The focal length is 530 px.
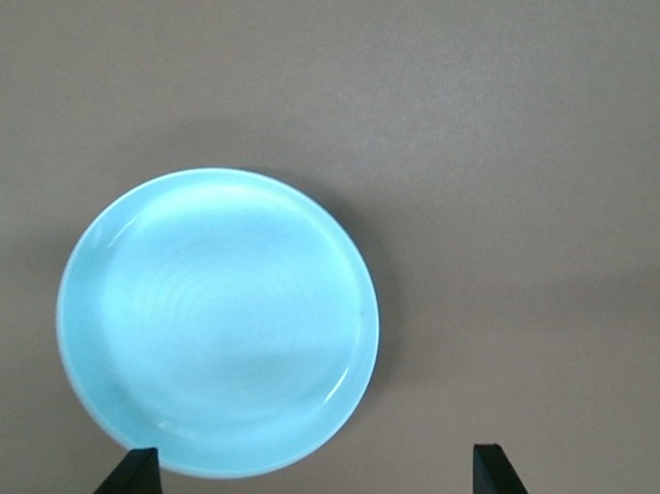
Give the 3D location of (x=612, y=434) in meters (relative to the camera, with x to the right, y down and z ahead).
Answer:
(0.183, 0.121, 0.330)

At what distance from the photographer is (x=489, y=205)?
0.311 meters

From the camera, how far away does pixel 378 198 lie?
1.027 ft

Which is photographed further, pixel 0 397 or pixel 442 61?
pixel 0 397

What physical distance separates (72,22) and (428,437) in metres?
0.323

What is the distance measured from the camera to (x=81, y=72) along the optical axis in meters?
0.307

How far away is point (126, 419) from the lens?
1.086 feet

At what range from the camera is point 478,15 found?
296 millimetres

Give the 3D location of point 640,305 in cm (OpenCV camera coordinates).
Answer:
(19.2, 3.6, 31.7)

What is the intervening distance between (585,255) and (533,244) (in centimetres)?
3.3

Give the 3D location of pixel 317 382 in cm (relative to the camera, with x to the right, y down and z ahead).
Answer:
(-0.7, 8.4, 32.9)

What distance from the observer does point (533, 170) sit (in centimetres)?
30.8

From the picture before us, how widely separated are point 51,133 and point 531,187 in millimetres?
281

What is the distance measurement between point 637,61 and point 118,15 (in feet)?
0.963

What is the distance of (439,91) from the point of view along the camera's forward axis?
11.92 inches

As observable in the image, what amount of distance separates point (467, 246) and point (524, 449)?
0.458ft

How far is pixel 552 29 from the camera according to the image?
29.6 centimetres

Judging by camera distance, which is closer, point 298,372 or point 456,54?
point 456,54

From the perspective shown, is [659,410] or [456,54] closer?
[456,54]

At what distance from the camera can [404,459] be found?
0.337 meters

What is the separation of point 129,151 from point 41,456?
0.205 m
